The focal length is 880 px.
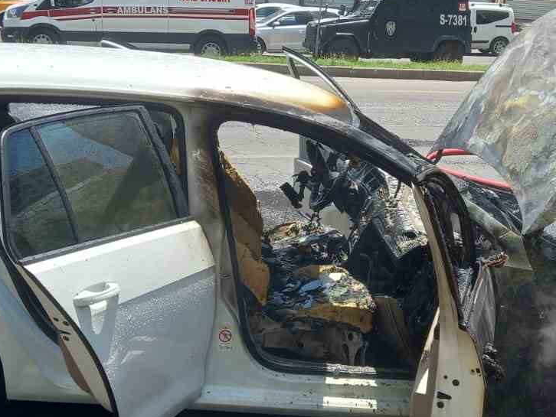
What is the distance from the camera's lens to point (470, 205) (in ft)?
13.4

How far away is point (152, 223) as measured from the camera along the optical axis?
3.31m

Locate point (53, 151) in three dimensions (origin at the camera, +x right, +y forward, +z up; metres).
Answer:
(-0.83, 3.28, 0.21)

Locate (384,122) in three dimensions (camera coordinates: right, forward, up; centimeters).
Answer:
(142, 1175, 115)

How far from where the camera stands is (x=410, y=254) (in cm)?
394

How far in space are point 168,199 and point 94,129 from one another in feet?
1.27

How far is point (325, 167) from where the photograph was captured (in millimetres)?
5037

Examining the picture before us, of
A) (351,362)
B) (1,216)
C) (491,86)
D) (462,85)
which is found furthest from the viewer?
(462,85)

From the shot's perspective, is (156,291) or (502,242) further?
(502,242)

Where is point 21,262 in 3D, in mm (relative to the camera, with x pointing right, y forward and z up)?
(-827, 2855, -172)

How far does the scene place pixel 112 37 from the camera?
18.8m

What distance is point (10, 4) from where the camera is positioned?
28.3 meters

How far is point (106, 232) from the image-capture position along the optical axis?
3.22 meters

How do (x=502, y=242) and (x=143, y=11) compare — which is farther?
(x=143, y=11)

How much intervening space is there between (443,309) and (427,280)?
0.66 metres

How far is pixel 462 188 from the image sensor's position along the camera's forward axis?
464 centimetres

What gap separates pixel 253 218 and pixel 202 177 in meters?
0.74

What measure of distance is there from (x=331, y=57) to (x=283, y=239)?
54.7 ft

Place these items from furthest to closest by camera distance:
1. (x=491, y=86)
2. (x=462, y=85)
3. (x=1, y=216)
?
1. (x=462, y=85)
2. (x=491, y=86)
3. (x=1, y=216)

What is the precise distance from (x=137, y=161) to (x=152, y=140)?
0.34ft

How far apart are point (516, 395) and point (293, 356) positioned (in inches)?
41.3

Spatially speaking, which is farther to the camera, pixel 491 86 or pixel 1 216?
pixel 491 86

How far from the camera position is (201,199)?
11.2 ft
